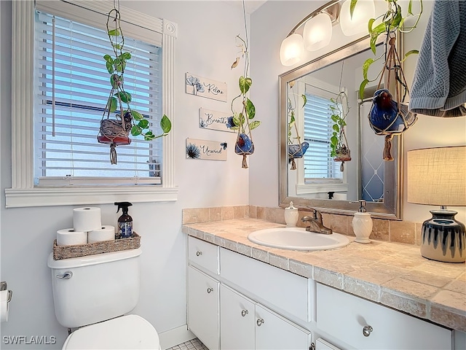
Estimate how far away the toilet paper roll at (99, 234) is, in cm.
135.4
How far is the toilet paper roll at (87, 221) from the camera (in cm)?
132.6
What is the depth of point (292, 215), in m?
1.650
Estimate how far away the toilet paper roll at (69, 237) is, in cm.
128.9
